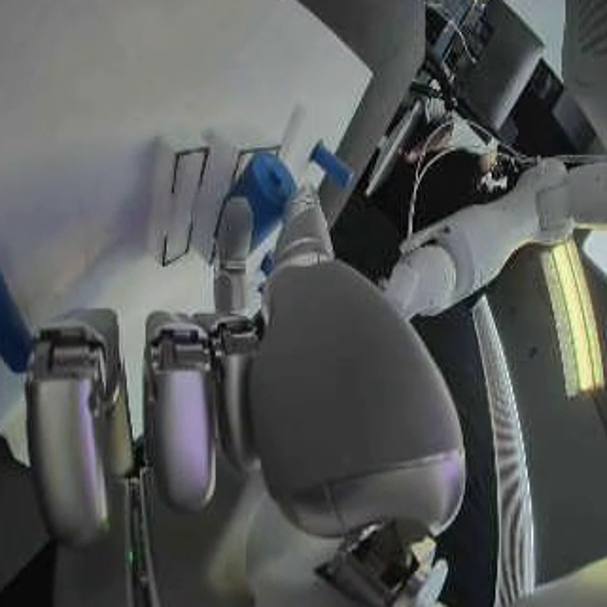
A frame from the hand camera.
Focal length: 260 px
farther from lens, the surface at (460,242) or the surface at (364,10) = surface at (460,242)
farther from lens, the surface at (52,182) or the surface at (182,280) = surface at (182,280)
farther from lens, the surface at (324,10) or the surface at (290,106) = surface at (290,106)
